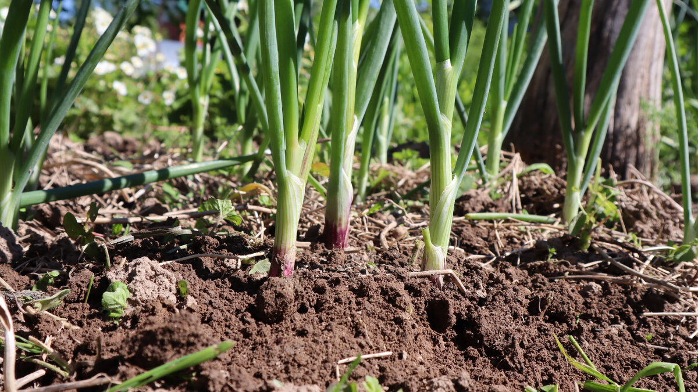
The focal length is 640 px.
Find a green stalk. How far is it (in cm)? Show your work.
Position in the image: (126, 181)
Endpoints: (20, 200), (254, 156)
Apparent size = sqrt((254 - 20)^2 + (200 - 156)^2) = 238 px
True size: about 16.4 cm
Depth = focal length * true size / apparent size = 640 * 16.4 / 238 = 44.1 cm
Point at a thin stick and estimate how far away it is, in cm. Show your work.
Position in the image: (174, 215)
Endpoints: (78, 221), (275, 210)
Apparent size = sqrt((275 - 78)^2 + (221 - 210)^2) = 197 px
True size: about 14.7 cm
Depth = focal length * true size / apparent size = 640 * 14.7 / 197 = 47.8 cm
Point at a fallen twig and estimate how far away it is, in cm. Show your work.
Position in the image: (216, 256)
Endpoints: (160, 263), (263, 253)
Apparent size = sqrt((263 - 160)^2 + (263 - 253)^2) = 103 px
True size: about 6.5 cm
Depth = focal length * true size / apparent size = 640 * 6.5 / 103 = 40.4 cm
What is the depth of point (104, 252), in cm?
41.1
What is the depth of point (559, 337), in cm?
39.7
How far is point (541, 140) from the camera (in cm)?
71.9
